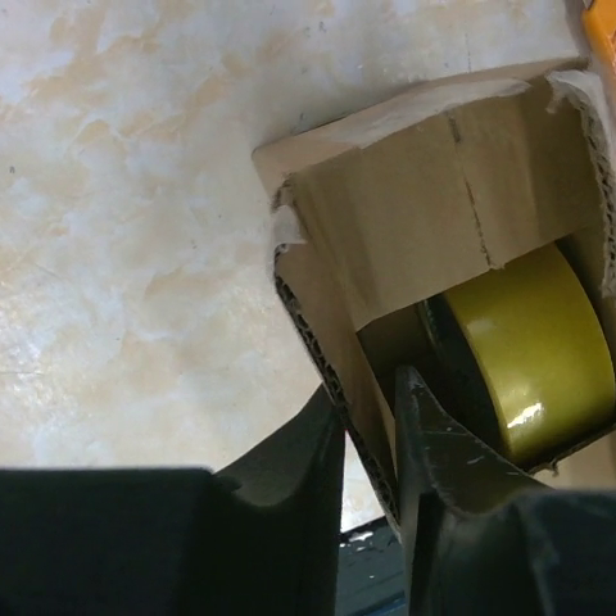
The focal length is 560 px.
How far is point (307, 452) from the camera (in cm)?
8.9
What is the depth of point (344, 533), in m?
0.332
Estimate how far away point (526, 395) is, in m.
0.159
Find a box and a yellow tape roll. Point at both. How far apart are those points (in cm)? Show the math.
Box: pixel (461, 176), depth ≈ 15.1 cm
Yellow tape roll: pixel (521, 308), depth ≈ 16.1 cm
Difference in the image plane ≈ 4.1 cm
Depth difference = 16.1 − 15.1 = 1.0 cm
Distance = √(difference in the image plane² + depth difference²) = √(4.1² + 1.0²) = 4.2 cm
